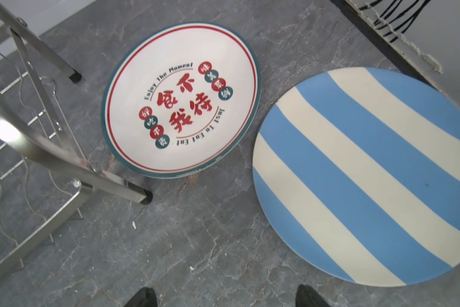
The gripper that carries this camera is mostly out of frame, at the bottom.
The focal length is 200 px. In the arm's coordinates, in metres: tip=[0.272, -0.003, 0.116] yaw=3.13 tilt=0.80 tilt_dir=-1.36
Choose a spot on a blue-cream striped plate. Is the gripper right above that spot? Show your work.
Blue-cream striped plate: at (374, 180)
Where the gripper would land: (248, 271)
Gap right in the image ≈ 0.123 m
Gap up in the image ≈ 0.077 m
Image right, in the arm's axes = (cos(yaw), sin(yaw)) = (cos(3.13), sin(3.13)) = (-1.000, 0.012)
Image up, in the arm's axes = (-sin(yaw), cos(yaw)) = (-0.012, -1.000)
Move = gap right × image right + gap up × image up = 0.123 × (-1.000, 0.012) + 0.077 × (-0.012, -1.000) = (-0.124, -0.076) m
Target = tip + move = (0.272, -0.003) + (-0.124, -0.076) = (0.148, -0.079) m
Length of the move = √((-0.124)² + (-0.076)²) = 0.145 m
Lined up (within 0.02 m)? 0.145 ≥ 0.02, so no
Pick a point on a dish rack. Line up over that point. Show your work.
Dish rack: at (6, 202)
Where the gripper would land: (248, 271)
Gap right in the image ≈ -0.326 m
Gap up in the image ≈ 0.077 m
Image right, in the arm's axes = (cos(yaw), sin(yaw)) = (cos(3.13), sin(3.13)) = (-1.000, 0.012)
Image up, in the arm's axes = (-sin(yaw), cos(yaw)) = (-0.012, -1.000)
Move = gap right × image right + gap up × image up = -0.326 × (-1.000, 0.012) + 0.077 × (-0.012, -1.000) = (0.325, -0.081) m
Target = tip + move = (0.272, -0.003) + (0.325, -0.081) = (0.597, -0.084) m
Length of the move = √(0.325² + (-0.081)²) = 0.335 m
Already lined up (within 0.02 m)? 0.335 ≥ 0.02, so no
